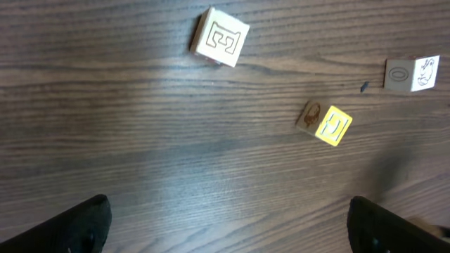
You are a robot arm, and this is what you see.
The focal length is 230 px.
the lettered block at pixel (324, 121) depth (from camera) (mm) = 197
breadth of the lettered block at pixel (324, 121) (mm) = 41
